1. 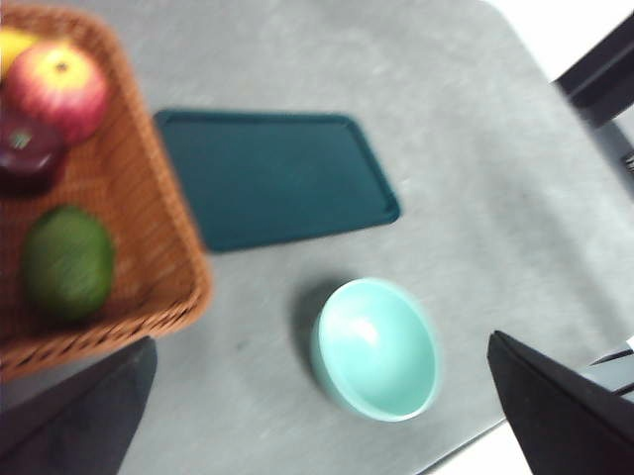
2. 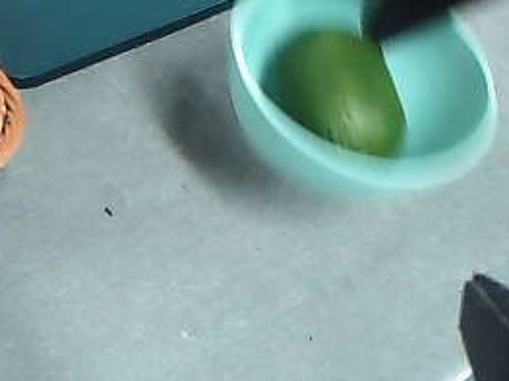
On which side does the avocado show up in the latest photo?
right

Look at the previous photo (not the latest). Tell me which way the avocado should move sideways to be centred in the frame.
right

